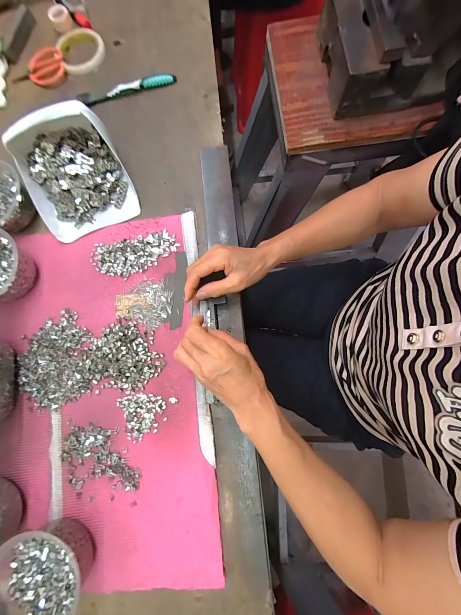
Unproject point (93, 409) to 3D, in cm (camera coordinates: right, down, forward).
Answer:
(-20.4, 15.1, 36.6)

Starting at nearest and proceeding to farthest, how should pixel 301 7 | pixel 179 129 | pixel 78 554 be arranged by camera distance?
pixel 78 554, pixel 179 129, pixel 301 7

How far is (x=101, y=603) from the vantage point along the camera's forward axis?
33.2 centimetres

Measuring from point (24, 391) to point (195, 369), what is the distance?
28.7 cm

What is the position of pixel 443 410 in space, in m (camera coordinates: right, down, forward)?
(0.189, 0.091, 0.218)

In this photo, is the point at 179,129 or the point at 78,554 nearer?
the point at 78,554

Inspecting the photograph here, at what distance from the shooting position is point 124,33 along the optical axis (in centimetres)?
49.8

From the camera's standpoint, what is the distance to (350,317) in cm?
44.1

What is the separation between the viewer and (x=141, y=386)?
1.200ft

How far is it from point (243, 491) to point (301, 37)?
845mm

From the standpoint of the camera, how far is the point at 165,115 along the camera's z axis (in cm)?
45.3

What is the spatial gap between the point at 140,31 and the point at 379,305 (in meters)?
0.704

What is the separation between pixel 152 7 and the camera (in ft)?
1.690

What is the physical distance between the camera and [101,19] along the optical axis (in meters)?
0.491

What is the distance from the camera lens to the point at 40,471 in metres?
0.359

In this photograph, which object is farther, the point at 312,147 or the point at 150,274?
the point at 312,147

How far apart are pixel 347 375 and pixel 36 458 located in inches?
19.68

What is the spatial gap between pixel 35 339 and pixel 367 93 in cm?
69.2

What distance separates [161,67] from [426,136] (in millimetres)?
532

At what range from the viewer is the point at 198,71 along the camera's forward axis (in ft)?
1.543

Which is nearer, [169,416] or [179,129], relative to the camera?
[169,416]

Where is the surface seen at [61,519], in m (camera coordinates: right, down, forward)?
(-0.226, 0.283, 0.330)

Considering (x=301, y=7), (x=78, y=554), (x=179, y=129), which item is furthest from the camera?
(x=301, y=7)
